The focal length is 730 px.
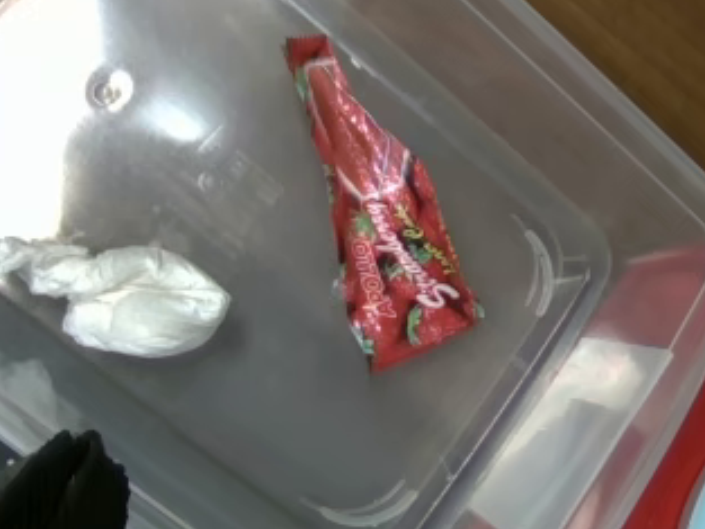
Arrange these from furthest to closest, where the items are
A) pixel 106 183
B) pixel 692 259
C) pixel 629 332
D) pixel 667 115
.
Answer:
pixel 667 115
pixel 106 183
pixel 629 332
pixel 692 259

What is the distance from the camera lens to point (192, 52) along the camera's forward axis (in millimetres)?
308

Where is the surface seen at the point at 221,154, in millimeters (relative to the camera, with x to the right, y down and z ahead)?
(-51, -45, 305)

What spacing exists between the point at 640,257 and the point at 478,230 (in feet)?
0.232

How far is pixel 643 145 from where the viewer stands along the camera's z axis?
23.2 cm

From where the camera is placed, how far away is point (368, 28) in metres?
0.311

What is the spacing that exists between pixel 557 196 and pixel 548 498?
133 mm

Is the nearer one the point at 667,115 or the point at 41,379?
the point at 41,379

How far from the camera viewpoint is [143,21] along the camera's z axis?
1.005 ft

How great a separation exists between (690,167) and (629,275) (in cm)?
8.4

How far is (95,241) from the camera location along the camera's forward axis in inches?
11.61

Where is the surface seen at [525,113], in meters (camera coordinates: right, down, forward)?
(0.067, -0.059, 0.275)

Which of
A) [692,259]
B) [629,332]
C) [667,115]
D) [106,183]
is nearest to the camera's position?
[692,259]

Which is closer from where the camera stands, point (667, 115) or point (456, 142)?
point (456, 142)

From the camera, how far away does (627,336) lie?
0.271m

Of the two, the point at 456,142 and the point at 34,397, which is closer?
the point at 34,397

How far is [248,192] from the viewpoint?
305 mm

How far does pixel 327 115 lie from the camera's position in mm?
295

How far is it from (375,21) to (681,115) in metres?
0.166

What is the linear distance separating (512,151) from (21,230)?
0.195 metres

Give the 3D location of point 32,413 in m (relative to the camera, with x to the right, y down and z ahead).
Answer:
(-0.103, 0.048, 0.265)

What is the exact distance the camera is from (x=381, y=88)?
31.5 cm

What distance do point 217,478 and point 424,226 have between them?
0.407ft
